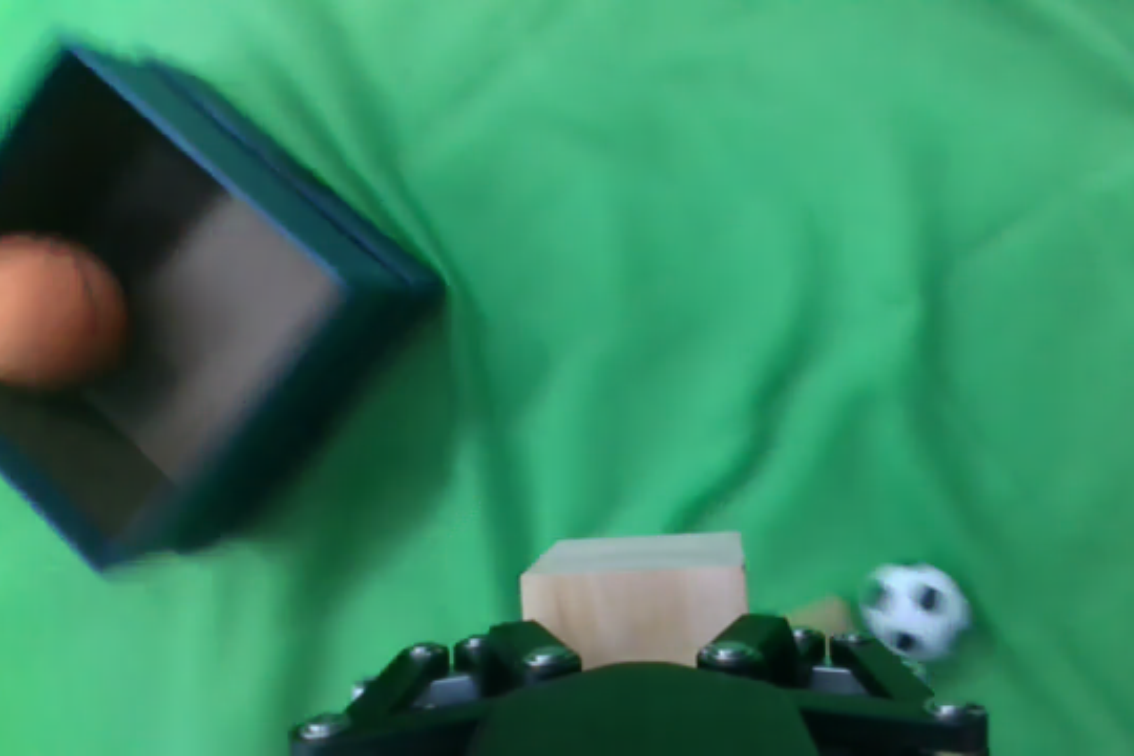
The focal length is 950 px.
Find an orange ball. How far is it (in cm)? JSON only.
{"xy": [49, 292], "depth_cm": 36.9}
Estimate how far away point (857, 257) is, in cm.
37.0
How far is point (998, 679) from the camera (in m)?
0.367
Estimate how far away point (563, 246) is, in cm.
38.9
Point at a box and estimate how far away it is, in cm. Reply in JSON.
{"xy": [278, 295], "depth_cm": 40.7}
